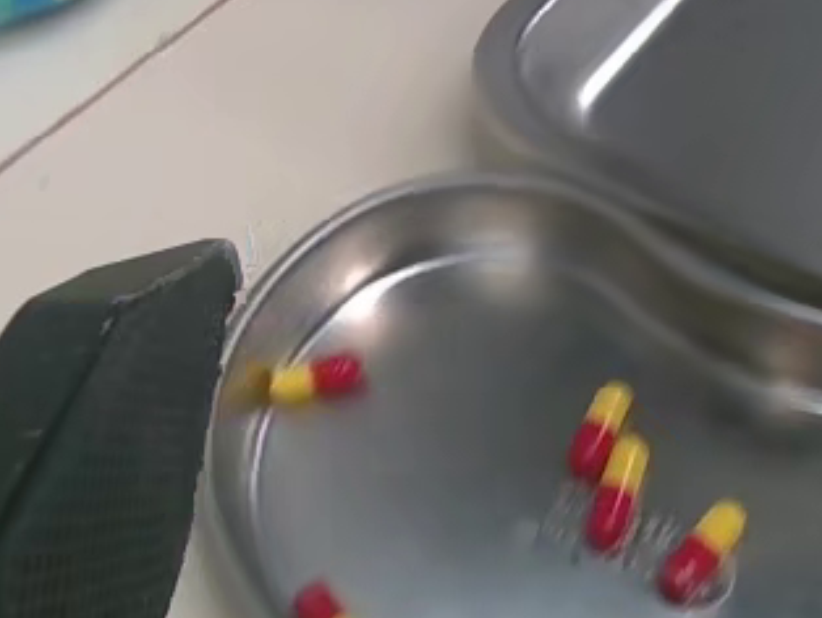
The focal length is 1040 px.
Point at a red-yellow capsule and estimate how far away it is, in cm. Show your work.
Location: (592, 441)
Edge pixels: (578, 477), (618, 383)
Size in pixels = √((618 - 578)² + (477 - 383)²) = 102 px
True size ≈ 2.2 cm
Distance = focal length · true size / size in pixels = 1040 · 2.2 / 102 = 22.4 cm
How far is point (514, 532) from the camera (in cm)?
19.8
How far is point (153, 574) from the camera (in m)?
0.079
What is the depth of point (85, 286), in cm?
8.1
